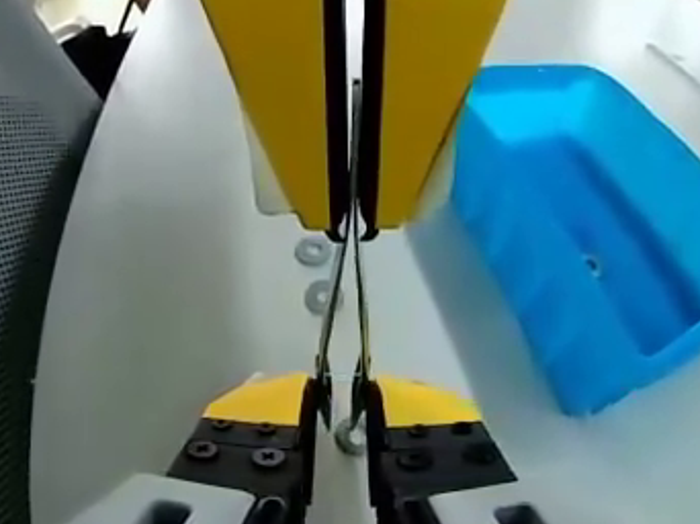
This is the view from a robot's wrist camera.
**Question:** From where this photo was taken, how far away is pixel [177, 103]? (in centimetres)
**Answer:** That's 26 centimetres.

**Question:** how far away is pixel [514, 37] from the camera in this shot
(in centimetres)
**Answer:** About 35 centimetres.

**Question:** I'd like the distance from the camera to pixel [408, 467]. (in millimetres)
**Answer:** Looks like 79 millimetres.

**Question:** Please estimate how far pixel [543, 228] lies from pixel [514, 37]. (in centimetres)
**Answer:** Roughly 30 centimetres in a straight line.

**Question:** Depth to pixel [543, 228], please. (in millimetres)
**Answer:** Looks like 140 millimetres.

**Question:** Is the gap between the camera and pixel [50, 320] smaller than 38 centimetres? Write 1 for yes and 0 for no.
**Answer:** 1

